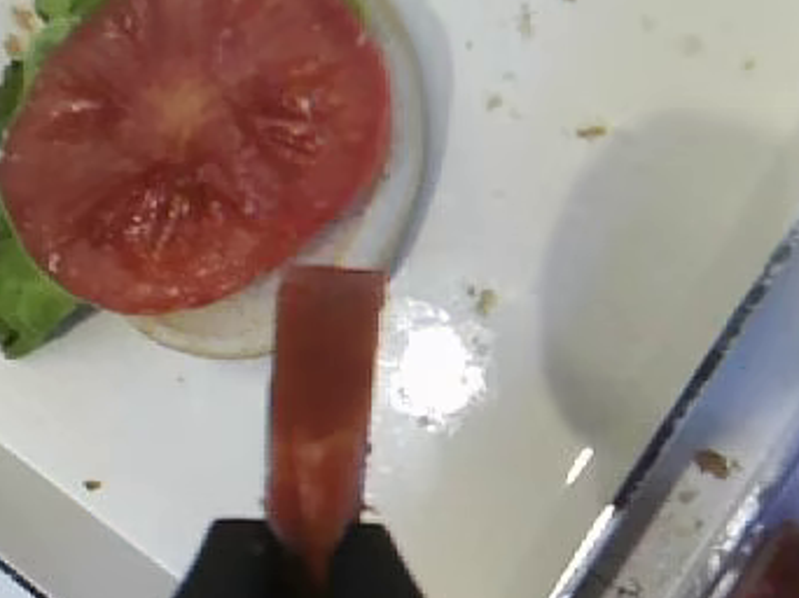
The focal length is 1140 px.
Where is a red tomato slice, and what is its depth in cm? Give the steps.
Position in the image: (206, 122)
Opposite edges: (41, 263), (345, 4)
Apparent size = sqrt((345 - 41)**2 + (263 - 4)**2) = 399 px
True size ~ 8.0 cm
Distance from the camera = focal length * true size / apparent size = 1140 * 8.0 / 399 = 22.9 cm
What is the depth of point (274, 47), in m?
0.216
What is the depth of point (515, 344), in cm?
23.2
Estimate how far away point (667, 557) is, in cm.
22.7
